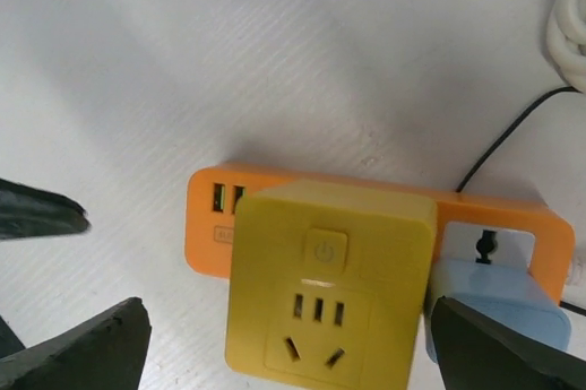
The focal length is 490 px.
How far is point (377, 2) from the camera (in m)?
0.208
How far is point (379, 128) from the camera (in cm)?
21.9
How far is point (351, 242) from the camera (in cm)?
13.9
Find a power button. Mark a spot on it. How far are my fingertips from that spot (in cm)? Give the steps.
Where the fingertips would meet: pixel (291, 308), depth ≈ 14.9 cm
Power button: pixel (326, 244), depth ≈ 14.1 cm
Ahead = object depth - fingertip depth = 14.1 - 14.9 = -0.8 cm
Right of the fingertips ≈ 1.0 cm
Down from the fingertips ≈ -1.9 cm
Total distance = √(ahead² + right² + down²) = √((-0.8)² + 1.0² + (-1.9)²) = 2.3 cm
